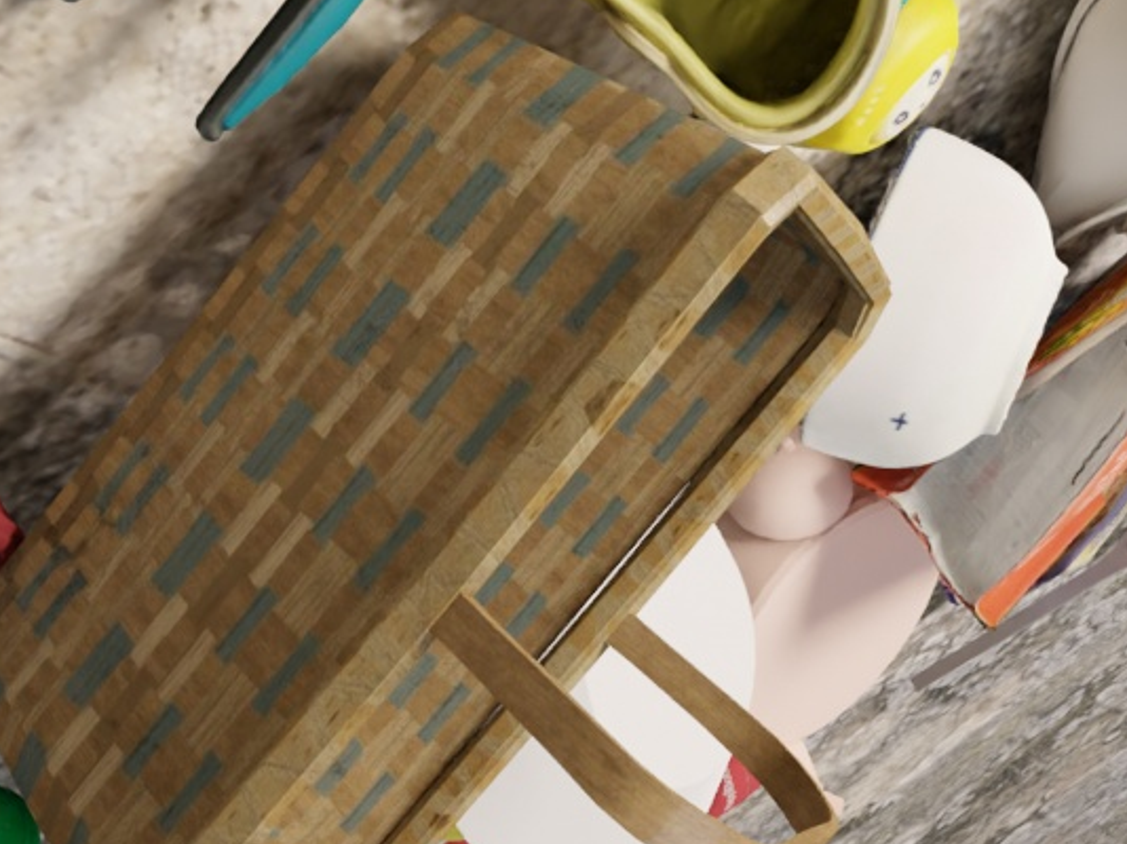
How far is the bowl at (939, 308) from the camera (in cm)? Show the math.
Opposite edges: (995, 156), (870, 467)
Real size ≈ 11.3 cm
Apparent size = √((995 − 870)² + (467 − 156)²) = 335 px
Focal length ≈ 1940 px
Distance from the camera = focal length × real size / apparent size = 1940 × 11.3 / 335 = 65.4 cm
